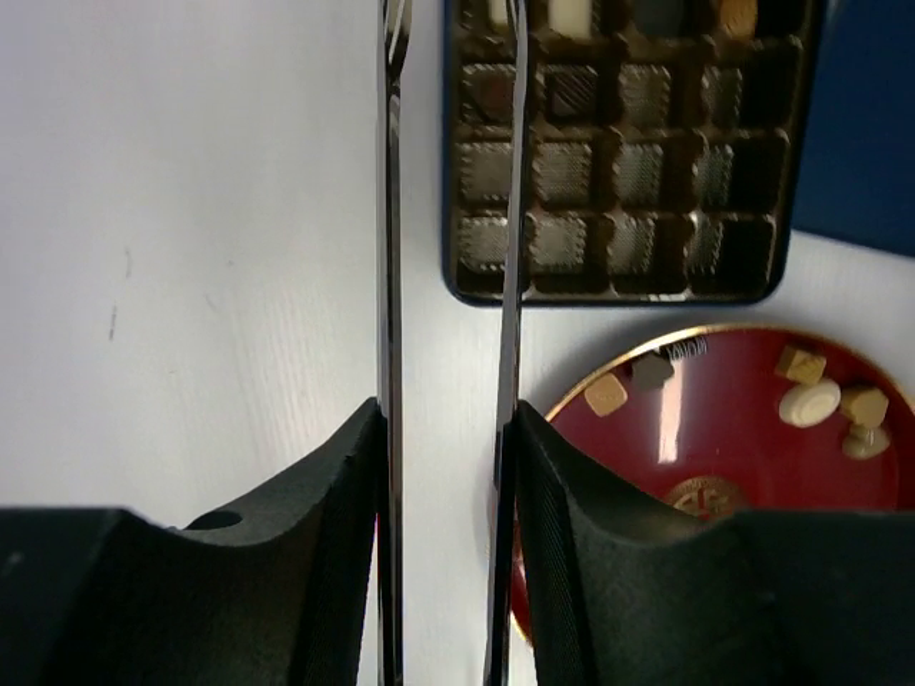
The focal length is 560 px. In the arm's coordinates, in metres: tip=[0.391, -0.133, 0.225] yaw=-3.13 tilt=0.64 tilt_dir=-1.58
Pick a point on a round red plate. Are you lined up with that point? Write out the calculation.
Round red plate: at (704, 442)
Where the gripper would land, going straight down: (444, 296)
Gap right in the image ≈ 0.177 m
Gap up in the image ≈ -0.099 m
Image right, in the arm's axes = (cos(yaw), sin(yaw)) = (cos(-3.13), sin(-3.13)) = (-1.000, -0.012)
Image up, in the arm's axes = (-sin(yaw), cos(yaw)) = (0.012, -1.000)
Move = gap right * image right + gap up * image up = 0.177 * (-1.000, -0.012) + (-0.099) * (0.012, -1.000) = (-0.178, 0.097) m
Target = tip + move = (0.391, -0.133) + (-0.178, 0.097) = (0.213, -0.036) m
Distance to move = sqrt((-0.178)^2 + 0.097^2) = 0.203 m
Lined up (within 0.02 m)? 0.203 >= 0.02, so no
